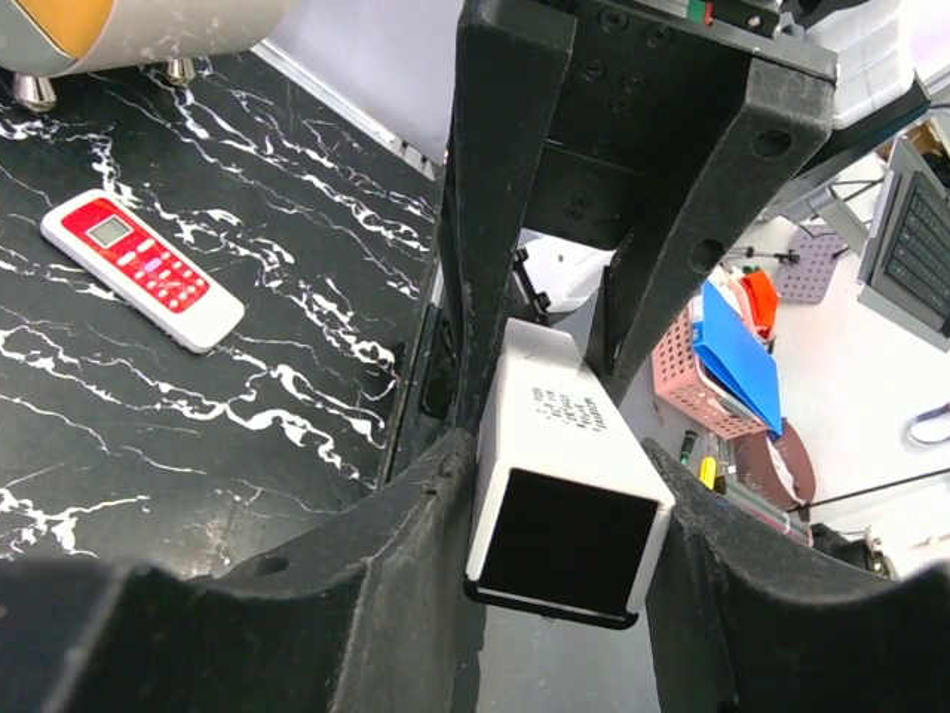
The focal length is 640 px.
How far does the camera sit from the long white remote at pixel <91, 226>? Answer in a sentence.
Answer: I'd say 444 mm.
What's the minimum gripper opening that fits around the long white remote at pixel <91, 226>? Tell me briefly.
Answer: About 54 mm across.
